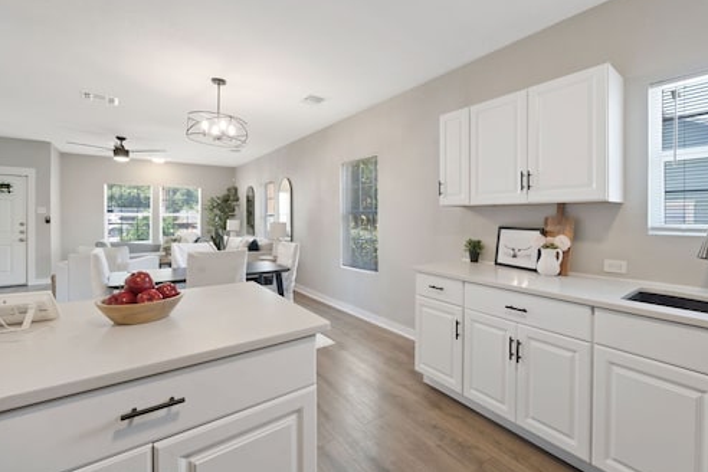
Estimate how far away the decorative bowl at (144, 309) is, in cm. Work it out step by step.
Edge pixels: (97, 308), (180, 300)
Physical size: about 27.7 cm
Apparent size = sqrt((180 - 97)^2 + (308 - 300)^2) = 83 px
Focal length: about 340 px
Depth = focal length * physical size / apparent size = 340 * 27.7 / 83 = 113.5 cm
